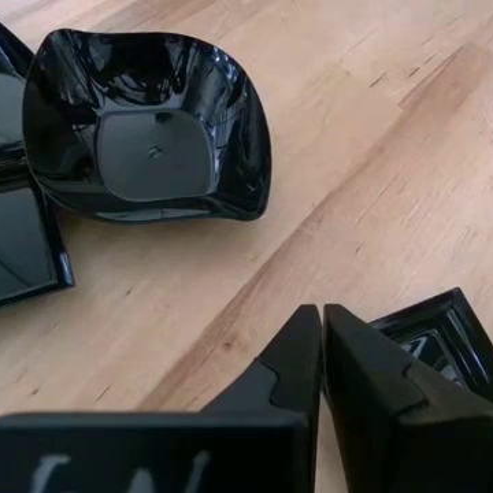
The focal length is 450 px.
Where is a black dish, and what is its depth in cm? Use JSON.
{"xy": [147, 137], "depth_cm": 18.3}
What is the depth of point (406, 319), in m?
0.156
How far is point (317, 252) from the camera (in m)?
0.175
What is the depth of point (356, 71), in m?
0.223
